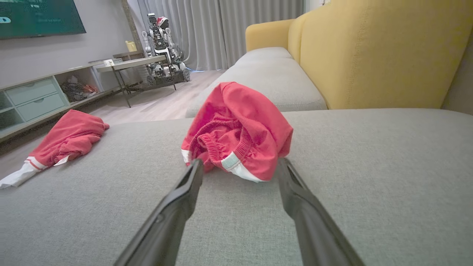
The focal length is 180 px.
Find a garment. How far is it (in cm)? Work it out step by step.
Position in the image: (238, 137)
Endpoints: (226, 170), (258, 92)
Size in the image = √((258 - 226)² + (170 - 92)²) = 84 px
Actual size ≈ 11.5 cm
Depth = focal length × actual size / size in the image = 180 × 11.5 / 84 = 24.6 cm
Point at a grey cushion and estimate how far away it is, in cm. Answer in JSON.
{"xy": [275, 76], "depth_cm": 89.4}
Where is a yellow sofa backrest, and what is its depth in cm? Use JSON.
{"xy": [378, 54], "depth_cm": 49.0}
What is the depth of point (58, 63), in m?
2.11
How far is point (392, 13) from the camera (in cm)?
44.1
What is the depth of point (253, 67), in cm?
119.6
